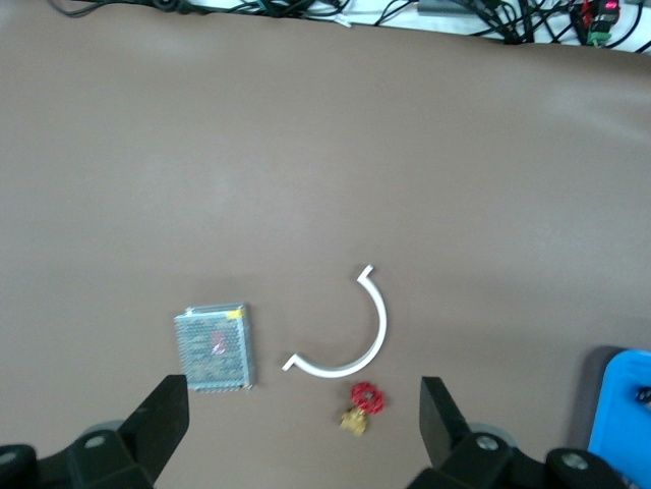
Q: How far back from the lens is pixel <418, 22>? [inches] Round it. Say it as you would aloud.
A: Twenty-two inches
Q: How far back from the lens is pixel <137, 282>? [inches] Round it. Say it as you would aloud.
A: Twenty-five inches
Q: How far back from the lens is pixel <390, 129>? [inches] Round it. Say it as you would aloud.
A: Twenty-three inches
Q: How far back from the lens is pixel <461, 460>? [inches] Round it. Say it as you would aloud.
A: Four inches
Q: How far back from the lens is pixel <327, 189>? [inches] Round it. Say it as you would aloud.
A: Twenty-three inches
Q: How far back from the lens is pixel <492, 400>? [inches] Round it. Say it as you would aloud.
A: Twenty-three inches
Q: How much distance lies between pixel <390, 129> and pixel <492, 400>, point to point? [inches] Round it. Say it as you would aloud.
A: Seventeen inches
